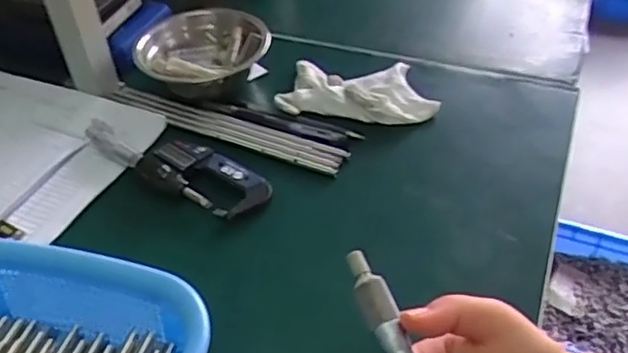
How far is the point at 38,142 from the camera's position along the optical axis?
56.9cm

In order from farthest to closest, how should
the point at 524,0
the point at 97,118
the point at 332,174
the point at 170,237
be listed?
the point at 524,0 > the point at 97,118 > the point at 332,174 > the point at 170,237

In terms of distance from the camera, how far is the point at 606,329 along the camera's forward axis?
99.0cm

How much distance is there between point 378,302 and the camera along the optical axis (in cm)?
32.4

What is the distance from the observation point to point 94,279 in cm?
37.4

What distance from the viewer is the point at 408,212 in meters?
0.486

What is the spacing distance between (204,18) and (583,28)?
0.408 m

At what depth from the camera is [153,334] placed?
38.1 centimetres

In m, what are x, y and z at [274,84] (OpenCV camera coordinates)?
(-0.039, -0.090, 0.602)

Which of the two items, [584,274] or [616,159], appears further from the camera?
[616,159]

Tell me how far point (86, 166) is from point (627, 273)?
0.918 metres

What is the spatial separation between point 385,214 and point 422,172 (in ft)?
0.173

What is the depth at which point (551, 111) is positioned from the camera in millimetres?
550

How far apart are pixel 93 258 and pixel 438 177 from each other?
274mm

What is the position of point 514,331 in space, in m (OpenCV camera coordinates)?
(0.102, 0.079, 0.313)

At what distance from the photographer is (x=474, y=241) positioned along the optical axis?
0.472 meters

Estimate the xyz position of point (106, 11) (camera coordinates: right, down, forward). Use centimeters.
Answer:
(-21.0, -16.7, 62.2)

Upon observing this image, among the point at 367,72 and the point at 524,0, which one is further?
the point at 524,0

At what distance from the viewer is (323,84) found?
57.8 cm

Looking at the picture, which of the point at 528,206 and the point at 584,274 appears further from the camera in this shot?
the point at 584,274

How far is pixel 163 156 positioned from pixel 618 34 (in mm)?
1426

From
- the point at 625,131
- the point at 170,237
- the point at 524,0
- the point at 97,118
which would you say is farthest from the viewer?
the point at 625,131

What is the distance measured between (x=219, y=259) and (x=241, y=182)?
75mm
